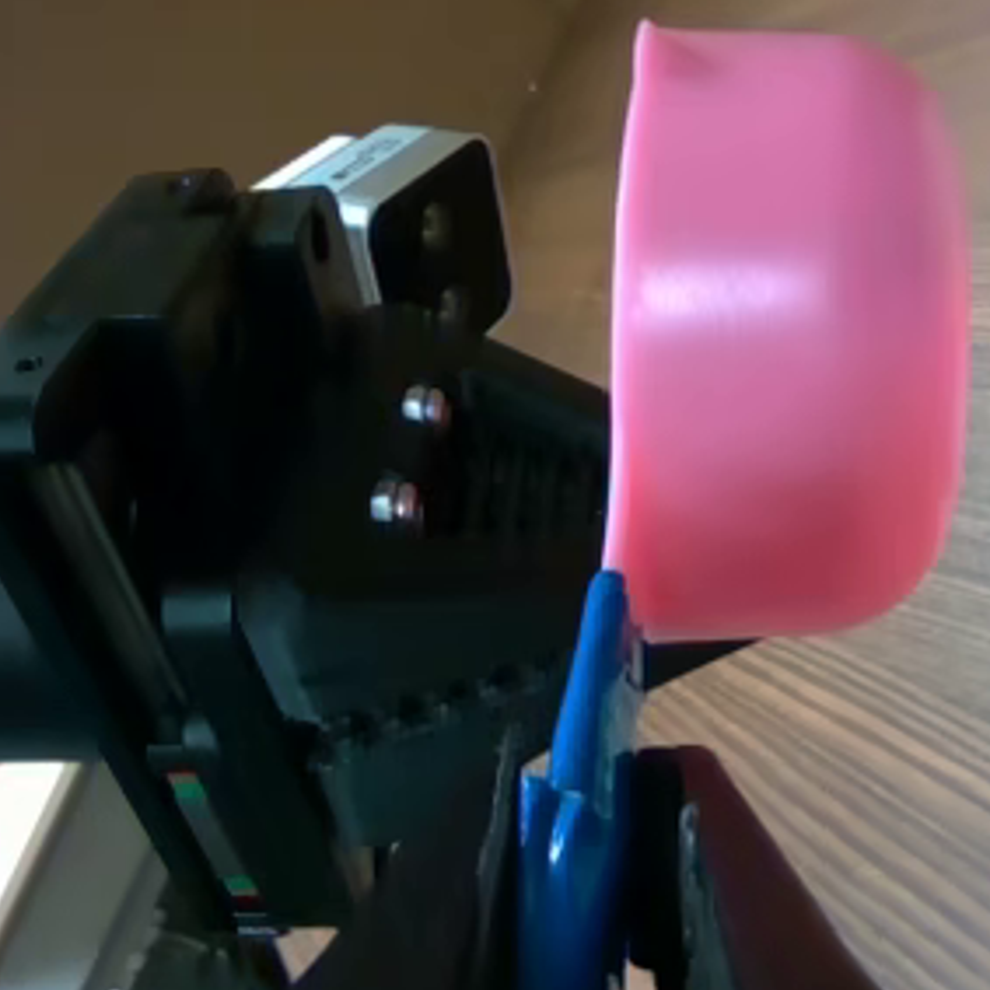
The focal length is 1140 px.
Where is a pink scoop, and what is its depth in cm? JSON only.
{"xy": [792, 222], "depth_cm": 10.9}
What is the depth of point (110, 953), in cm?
208.6
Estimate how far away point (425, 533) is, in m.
0.152
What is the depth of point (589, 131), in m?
0.785
